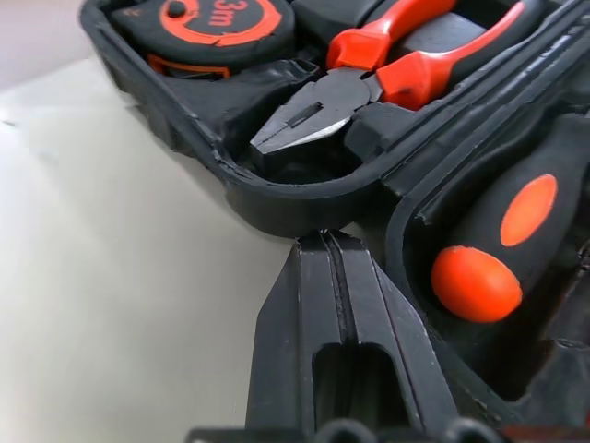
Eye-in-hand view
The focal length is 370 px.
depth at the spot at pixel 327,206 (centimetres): 8.6
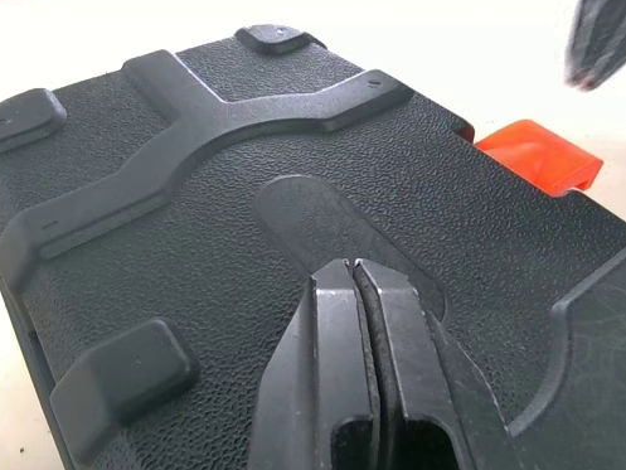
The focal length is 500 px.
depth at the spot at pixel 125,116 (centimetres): 16.9
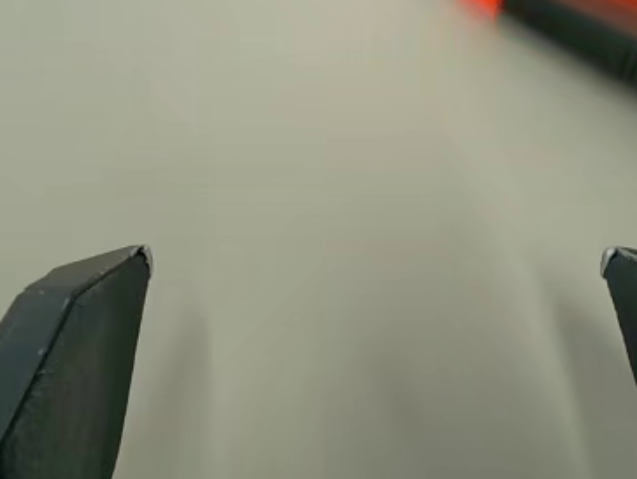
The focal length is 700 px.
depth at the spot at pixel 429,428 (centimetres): 11.7
